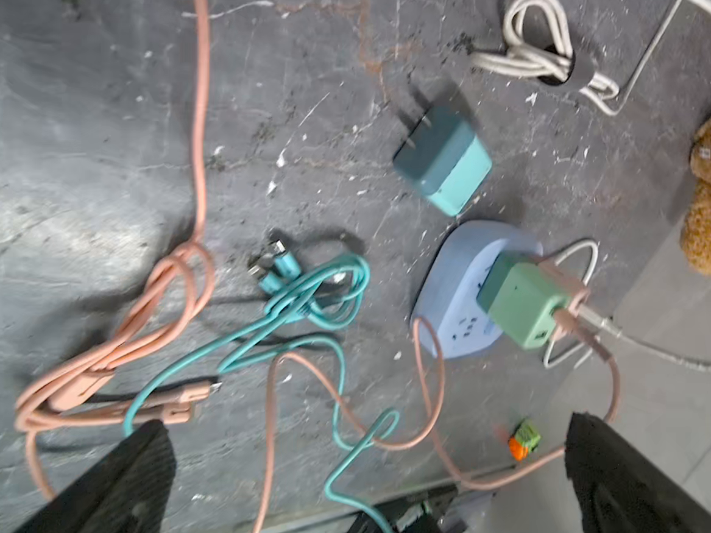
* **lateral correction for the green charger seen at 518,298:** right: 9.3 cm
* **the green charger seen at 518,298 approach depth from the fingertips:** 14.8 cm
